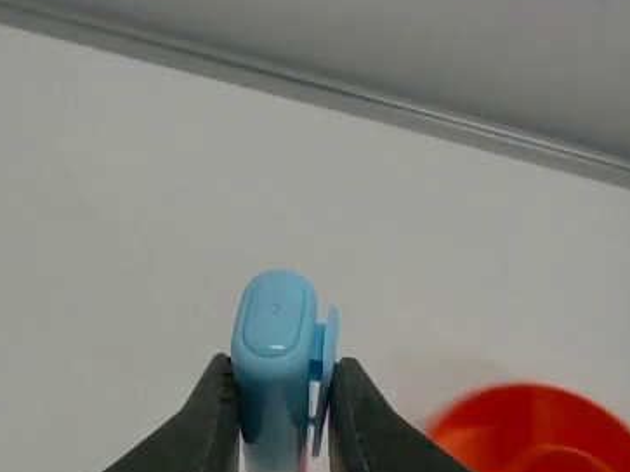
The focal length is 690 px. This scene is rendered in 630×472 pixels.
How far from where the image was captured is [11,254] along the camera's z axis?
49.3 cm

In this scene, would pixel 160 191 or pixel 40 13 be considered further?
pixel 40 13

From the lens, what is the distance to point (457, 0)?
568 mm

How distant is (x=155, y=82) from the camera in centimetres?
59.9

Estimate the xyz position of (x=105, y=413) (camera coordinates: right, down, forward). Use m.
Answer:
(-0.137, 0.116, 0.435)

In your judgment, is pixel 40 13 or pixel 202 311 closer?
pixel 202 311

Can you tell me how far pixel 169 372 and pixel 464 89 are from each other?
0.369m

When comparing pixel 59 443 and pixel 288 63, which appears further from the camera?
pixel 288 63

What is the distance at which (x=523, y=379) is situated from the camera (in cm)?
47.7

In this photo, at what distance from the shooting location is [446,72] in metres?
0.621

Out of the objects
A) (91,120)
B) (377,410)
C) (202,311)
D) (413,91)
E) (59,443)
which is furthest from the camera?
(413,91)

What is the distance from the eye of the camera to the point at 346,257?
519 millimetres

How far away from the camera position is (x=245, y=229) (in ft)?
1.720

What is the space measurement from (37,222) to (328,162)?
23.4 cm

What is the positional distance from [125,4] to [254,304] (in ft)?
2.010

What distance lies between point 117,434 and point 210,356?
8.0 cm

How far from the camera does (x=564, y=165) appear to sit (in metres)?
0.601

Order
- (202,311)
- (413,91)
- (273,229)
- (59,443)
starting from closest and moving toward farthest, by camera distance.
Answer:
(59,443)
(202,311)
(273,229)
(413,91)

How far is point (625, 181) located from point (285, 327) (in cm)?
55.8

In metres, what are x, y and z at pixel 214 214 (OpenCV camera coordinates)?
(-0.078, -0.016, 0.529)

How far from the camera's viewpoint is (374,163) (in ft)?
1.876

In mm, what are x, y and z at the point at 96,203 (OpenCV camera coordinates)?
(-169, -25, 525)

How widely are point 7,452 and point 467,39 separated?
0.476 m
